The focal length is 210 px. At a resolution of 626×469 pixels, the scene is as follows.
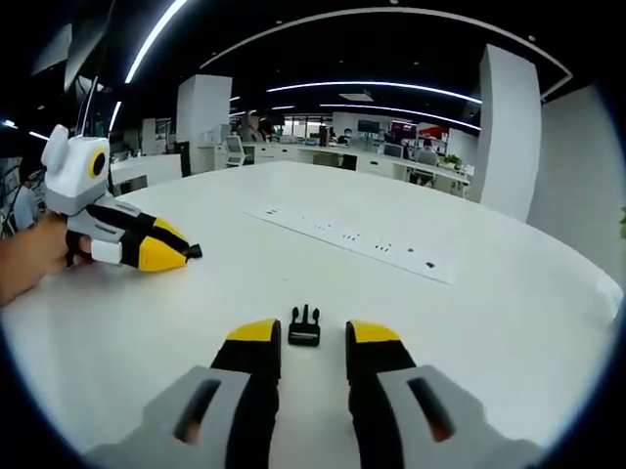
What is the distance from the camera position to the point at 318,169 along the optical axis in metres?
0.712

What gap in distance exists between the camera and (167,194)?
385mm

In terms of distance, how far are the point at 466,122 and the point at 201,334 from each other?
5610 mm

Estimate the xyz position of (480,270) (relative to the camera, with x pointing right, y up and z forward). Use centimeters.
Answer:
(20.6, -4.4, 18.6)

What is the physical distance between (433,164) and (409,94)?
2.320 meters

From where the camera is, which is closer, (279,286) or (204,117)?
(279,286)

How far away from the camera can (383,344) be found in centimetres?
8.4

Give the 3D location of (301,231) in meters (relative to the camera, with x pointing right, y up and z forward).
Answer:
(-0.012, 0.003, 0.254)

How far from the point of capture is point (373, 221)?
0.975ft

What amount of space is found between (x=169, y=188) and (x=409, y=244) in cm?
55.7

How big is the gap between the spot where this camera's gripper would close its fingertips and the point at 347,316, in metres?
0.016

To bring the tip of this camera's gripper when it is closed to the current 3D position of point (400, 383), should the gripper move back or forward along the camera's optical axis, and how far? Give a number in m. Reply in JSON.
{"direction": "back", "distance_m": 0.074}

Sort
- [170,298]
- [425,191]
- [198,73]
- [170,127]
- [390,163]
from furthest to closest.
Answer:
1. [170,127]
2. [198,73]
3. [390,163]
4. [425,191]
5. [170,298]

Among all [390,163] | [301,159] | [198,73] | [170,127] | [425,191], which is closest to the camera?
[425,191]

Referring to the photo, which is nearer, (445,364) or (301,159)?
(445,364)

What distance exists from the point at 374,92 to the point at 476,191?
3.700 metres

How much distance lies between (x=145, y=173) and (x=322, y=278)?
6.805ft

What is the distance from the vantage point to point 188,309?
0.410ft

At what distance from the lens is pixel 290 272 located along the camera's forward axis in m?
0.178

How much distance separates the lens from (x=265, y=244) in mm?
219

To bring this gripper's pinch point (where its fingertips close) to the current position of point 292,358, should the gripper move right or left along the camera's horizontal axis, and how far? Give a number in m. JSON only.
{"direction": "left", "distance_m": 0.022}

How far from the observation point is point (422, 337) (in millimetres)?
114

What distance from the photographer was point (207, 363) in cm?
9.0

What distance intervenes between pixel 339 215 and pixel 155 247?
0.250m

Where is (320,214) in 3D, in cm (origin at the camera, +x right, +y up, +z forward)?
(1.3, 2.9, 31.0)

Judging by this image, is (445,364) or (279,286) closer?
(445,364)

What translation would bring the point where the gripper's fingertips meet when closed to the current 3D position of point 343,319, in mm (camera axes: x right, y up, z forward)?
(11, -4, 5)
